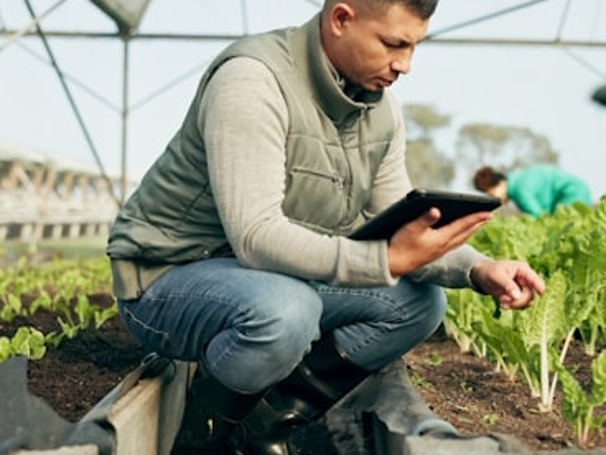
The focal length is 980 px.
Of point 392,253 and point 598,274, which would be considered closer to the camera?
point 392,253

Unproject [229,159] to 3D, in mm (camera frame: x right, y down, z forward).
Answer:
(-155, -146, 2105)

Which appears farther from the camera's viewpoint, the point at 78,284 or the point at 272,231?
the point at 78,284

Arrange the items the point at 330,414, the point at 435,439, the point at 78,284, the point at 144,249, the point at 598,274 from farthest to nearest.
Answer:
the point at 78,284 > the point at 330,414 > the point at 598,274 > the point at 144,249 > the point at 435,439

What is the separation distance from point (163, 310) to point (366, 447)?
3.45ft

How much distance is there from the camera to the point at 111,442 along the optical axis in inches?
76.6

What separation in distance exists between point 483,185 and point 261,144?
633 cm

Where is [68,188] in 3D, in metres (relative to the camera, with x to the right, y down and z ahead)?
(-6.28, -1.05, 27.04)

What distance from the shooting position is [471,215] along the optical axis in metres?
2.04

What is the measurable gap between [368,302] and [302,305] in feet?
1.18

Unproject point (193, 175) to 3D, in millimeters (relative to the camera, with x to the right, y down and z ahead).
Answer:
(-257, -123, 2348)

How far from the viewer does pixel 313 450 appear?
3462 millimetres

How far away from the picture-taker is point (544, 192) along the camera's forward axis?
322 inches

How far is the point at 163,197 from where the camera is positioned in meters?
2.40

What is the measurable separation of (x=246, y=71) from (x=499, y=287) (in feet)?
2.57

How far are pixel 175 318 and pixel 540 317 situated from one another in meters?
0.97

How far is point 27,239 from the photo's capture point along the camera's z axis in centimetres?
1992

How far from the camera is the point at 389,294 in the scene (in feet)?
8.28

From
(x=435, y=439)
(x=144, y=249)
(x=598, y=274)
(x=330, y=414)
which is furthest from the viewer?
(x=330, y=414)

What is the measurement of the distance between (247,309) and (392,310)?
52 cm

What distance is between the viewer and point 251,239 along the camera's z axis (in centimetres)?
209

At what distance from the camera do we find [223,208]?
2.12 meters
